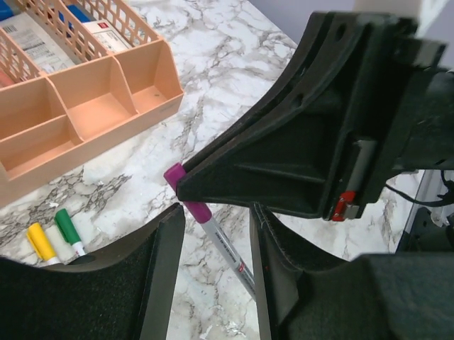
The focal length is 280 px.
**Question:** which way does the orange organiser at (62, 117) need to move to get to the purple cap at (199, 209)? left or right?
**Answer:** Right

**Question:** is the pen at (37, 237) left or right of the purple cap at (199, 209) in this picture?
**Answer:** Left

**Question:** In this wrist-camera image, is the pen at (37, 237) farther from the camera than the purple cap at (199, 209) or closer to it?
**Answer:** Farther

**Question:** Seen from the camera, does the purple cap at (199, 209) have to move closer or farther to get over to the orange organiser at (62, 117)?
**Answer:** Farther

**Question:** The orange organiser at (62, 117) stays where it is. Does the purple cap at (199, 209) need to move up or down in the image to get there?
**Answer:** Up

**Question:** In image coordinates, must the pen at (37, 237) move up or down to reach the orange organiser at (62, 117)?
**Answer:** Up

